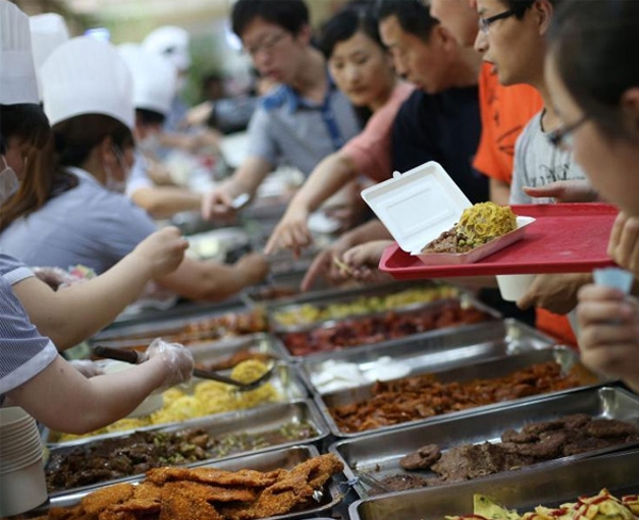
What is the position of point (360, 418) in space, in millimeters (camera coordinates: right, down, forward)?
(121, 465, 2387)

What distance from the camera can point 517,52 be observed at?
1.94 meters

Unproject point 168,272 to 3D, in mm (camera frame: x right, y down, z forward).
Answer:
(-445, 36, 2398)

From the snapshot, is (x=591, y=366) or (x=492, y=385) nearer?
(x=591, y=366)

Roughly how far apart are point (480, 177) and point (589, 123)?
71.7 inches

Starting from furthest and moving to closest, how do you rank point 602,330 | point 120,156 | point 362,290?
point 362,290 → point 120,156 → point 602,330

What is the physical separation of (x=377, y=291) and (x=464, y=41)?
1.59 metres

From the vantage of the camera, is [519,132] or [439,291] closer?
[519,132]

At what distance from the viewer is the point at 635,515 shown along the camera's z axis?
1601mm

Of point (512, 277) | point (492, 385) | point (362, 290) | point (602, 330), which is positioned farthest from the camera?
point (362, 290)

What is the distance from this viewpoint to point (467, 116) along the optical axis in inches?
122

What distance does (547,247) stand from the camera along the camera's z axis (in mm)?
1604

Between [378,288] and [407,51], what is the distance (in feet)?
4.09

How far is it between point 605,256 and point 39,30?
249cm

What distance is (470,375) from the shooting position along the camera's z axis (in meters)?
2.65

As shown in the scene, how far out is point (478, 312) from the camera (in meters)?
3.28

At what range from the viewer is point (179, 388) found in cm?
286

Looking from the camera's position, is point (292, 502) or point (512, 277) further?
point (512, 277)

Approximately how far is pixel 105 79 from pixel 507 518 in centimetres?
233

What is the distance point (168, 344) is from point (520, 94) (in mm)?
1300

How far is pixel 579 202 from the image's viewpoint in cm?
181

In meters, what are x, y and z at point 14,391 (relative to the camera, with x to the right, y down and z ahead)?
(-0.61, 0.26, 1.63)

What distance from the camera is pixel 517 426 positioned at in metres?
2.20
